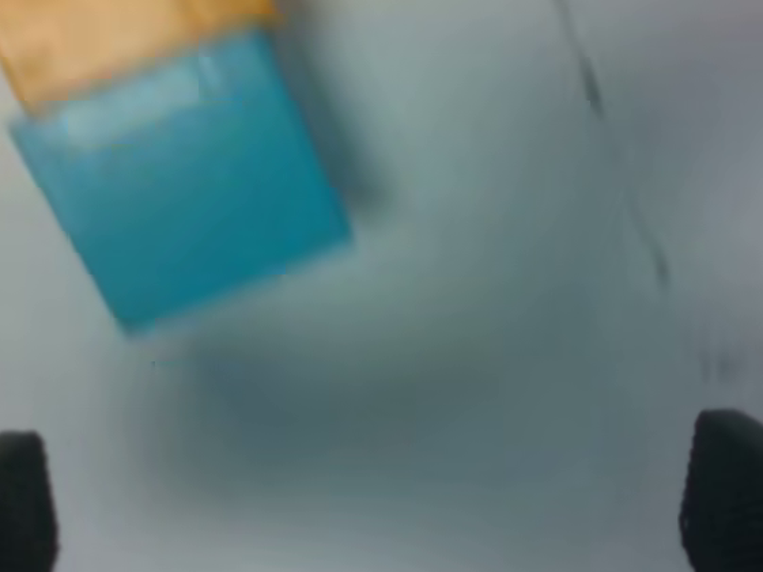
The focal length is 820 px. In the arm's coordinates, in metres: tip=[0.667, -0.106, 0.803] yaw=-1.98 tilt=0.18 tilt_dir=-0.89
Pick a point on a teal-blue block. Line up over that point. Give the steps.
Teal-blue block: at (182, 181)
Spot straight below the gripper: (325, 345)
Gap right in the image ≈ -0.025 m
Gap up in the image ≈ 0.039 m
Image right, in the arm's axes = (cos(yaw), sin(yaw)) = (cos(-1.98), sin(-1.98)) = (-0.398, -0.917)
Image up, in the arm's axes = (-sin(yaw), cos(yaw)) = (0.917, -0.398)
Move = gap right × image right + gap up × image up = -0.025 × (-0.398, -0.917) + 0.039 × (0.917, -0.398) = (0.046, 0.007) m
Goal = tip + move = (0.667, -0.106) + (0.046, 0.007) = (0.713, -0.099) m
Distance to move = √(0.046² + 0.007²) = 0.047 m
Lined up already (within 0.02 m)? 0.047 ≥ 0.02, so no
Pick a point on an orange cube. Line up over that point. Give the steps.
Orange cube: at (79, 7)
Spot straight below the gripper: (325, 345)
Gap right in the image ≈ -0.038 m
Gap up in the image ≈ 0.065 m
Image right, in the arm's axes = (cos(yaw), sin(yaw)) = (cos(-1.98), sin(-1.98)) = (-0.398, -0.917)
Image up, in the arm's axes = (-sin(yaw), cos(yaw)) = (0.917, -0.398)
Move = gap right × image right + gap up × image up = -0.038 × (-0.398, -0.917) + 0.065 × (0.917, -0.398) = (0.075, 0.009) m
Goal = tip + move = (0.667, -0.106) + (0.075, 0.009) = (0.742, -0.097) m
Distance to move = √(0.075² + 0.009²) = 0.076 m
Lined up already (within 0.02 m)? 0.076 ≥ 0.02, so no
